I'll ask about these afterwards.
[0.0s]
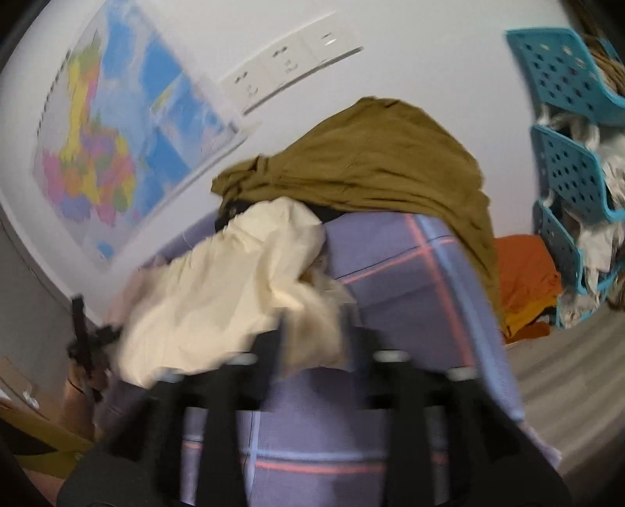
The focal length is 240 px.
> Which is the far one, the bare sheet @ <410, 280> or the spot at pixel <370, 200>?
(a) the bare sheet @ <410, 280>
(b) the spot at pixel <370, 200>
b
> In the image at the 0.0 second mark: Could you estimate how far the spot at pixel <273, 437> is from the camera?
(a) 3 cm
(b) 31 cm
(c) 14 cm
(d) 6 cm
c
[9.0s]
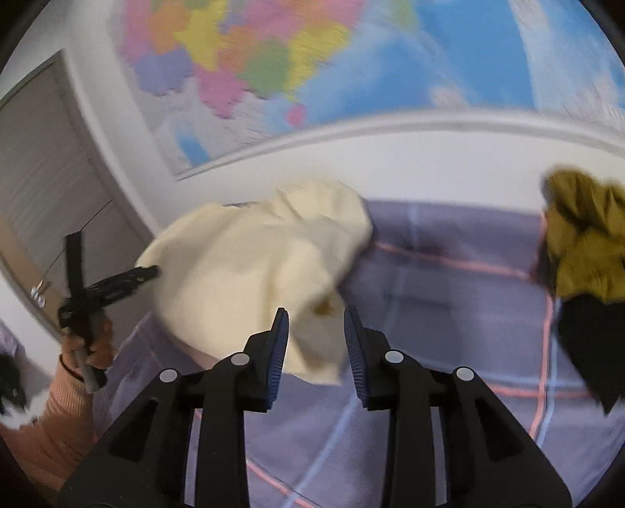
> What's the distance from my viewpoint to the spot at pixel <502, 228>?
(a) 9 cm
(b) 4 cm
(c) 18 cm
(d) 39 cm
c
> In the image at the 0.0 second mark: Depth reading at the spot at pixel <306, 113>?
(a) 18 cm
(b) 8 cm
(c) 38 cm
c
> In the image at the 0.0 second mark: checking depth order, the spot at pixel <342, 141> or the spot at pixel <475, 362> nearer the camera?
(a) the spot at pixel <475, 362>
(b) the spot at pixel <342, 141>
a
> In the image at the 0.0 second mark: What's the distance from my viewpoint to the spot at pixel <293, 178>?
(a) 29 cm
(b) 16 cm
a
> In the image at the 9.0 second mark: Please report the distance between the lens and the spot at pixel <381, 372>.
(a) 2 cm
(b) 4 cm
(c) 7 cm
c
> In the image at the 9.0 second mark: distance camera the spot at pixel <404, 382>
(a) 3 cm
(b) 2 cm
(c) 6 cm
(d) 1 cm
c
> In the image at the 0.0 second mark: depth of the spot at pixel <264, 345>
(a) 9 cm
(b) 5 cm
a
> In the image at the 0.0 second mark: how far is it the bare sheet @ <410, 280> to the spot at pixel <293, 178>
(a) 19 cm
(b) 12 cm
a
